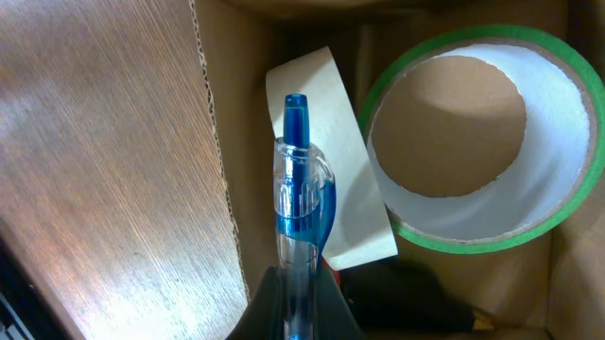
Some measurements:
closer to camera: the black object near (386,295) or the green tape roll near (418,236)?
The green tape roll
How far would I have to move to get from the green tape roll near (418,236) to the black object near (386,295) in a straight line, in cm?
7.1 centimeters
